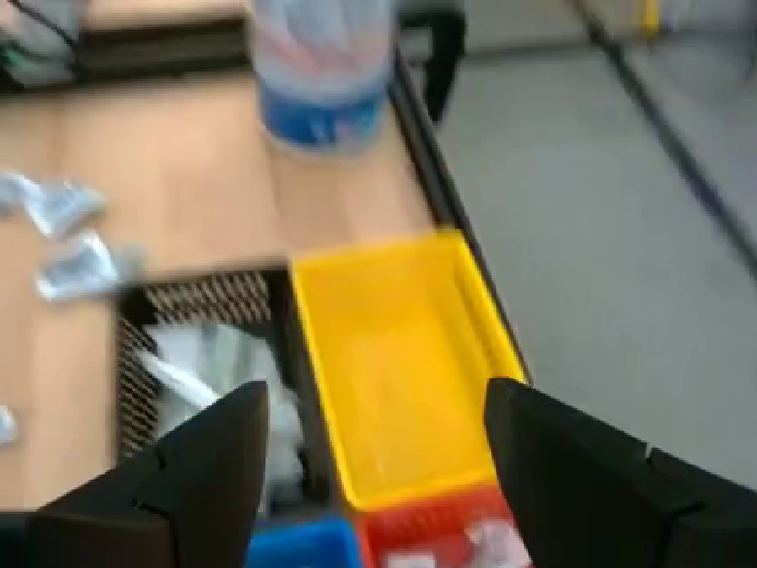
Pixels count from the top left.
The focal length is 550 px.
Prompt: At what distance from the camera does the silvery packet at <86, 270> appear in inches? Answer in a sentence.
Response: In this image, the depth of the silvery packet at <86, 270> is roughly 15.8 in.

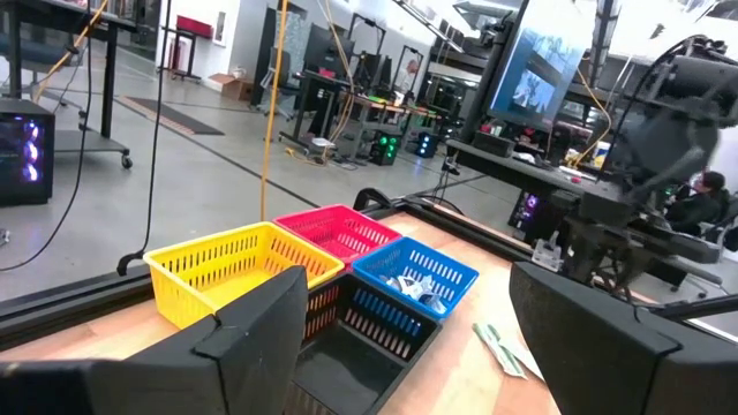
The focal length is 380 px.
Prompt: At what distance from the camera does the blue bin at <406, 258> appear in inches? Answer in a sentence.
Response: In this image, the depth of the blue bin at <406, 258> is roughly 20.3 in.

